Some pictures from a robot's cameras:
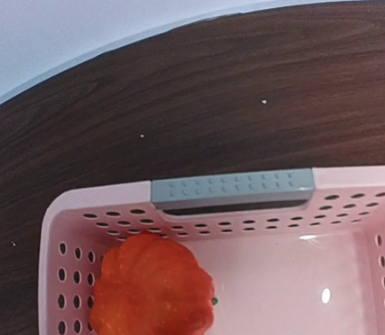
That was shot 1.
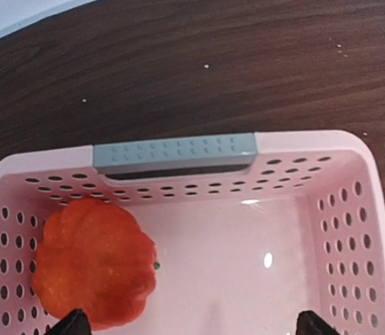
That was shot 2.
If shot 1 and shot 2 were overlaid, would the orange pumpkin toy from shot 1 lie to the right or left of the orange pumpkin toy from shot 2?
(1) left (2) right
2
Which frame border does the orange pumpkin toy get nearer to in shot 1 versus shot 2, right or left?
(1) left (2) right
2
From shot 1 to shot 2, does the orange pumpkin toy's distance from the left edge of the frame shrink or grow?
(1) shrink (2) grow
1
